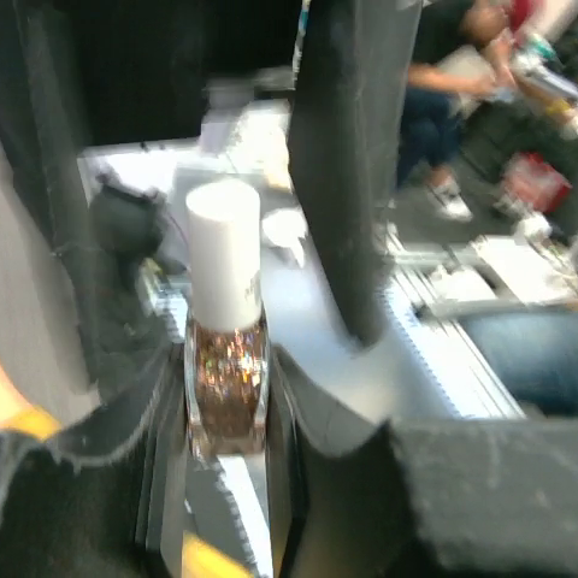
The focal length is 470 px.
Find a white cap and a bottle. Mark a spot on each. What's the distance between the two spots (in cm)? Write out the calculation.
White cap: pixel (223, 207), depth ~ 9.4 cm
Bottle: pixel (228, 337), depth ~ 10.8 cm
Gap across the image ~ 2.7 cm
Depth gap = 10.8 - 9.4 = 1.4 cm
Straight-line distance = sqrt(gap across the image**2 + depth gap**2) = sqrt(2.7**2 + 1.4**2) = 3.0 cm
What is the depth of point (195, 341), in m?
0.112
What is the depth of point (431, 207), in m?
2.831
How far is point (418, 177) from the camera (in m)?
2.873
